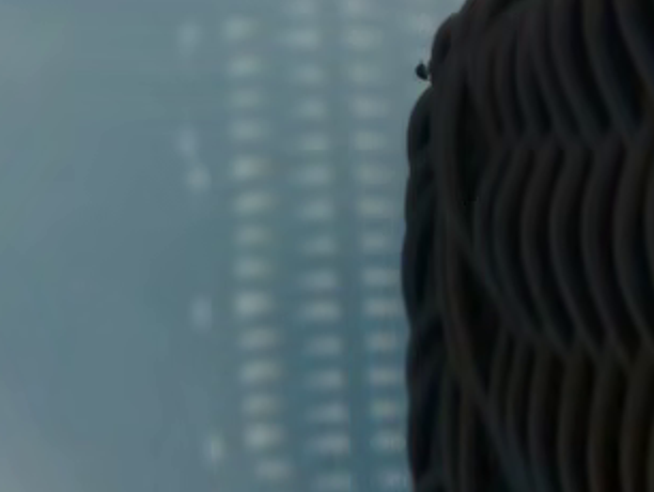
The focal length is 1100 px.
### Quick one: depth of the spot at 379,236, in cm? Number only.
24.6

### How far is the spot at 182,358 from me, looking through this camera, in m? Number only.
0.232

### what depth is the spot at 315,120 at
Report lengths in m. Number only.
0.242

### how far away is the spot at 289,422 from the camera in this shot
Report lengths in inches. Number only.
9.4

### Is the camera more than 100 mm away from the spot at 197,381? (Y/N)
Y

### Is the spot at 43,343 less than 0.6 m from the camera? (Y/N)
Y

